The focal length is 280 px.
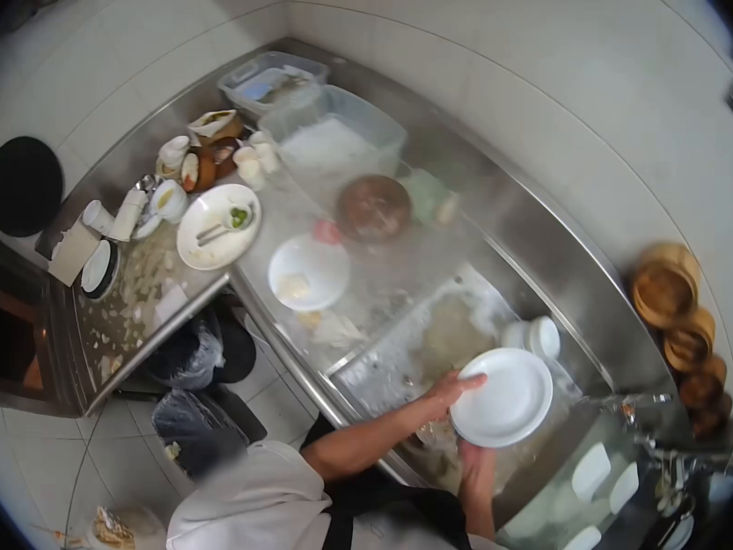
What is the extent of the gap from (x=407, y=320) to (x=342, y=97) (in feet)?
2.051

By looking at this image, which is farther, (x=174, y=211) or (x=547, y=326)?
(x=174, y=211)

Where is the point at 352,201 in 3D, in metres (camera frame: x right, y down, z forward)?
(-0.027, -0.144, 0.543)

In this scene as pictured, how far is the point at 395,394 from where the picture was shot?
2.242 ft

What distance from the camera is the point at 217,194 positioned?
71.9 centimetres

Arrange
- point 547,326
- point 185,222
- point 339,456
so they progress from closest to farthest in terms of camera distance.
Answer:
point 339,456 < point 547,326 < point 185,222

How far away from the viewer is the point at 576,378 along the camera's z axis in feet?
2.194

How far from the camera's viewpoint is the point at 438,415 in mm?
460

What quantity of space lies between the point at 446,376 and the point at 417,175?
49.7cm

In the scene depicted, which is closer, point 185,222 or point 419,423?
point 419,423

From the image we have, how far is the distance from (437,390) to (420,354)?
0.838 feet

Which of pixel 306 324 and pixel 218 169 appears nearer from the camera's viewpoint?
pixel 306 324

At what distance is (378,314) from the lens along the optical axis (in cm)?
61.7

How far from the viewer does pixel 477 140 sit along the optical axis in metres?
0.516

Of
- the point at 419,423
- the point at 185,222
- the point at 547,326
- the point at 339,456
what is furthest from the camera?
the point at 185,222

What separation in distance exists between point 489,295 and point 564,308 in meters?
0.232

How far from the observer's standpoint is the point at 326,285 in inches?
24.87

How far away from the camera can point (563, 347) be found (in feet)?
2.321

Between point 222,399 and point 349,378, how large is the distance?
41.14 inches

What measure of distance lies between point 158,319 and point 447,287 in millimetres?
804

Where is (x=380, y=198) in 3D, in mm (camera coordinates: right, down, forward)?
(27, -148, 535)

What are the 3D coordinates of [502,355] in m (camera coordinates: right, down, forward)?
(0.272, 0.161, 0.503)

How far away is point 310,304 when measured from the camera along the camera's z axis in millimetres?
618
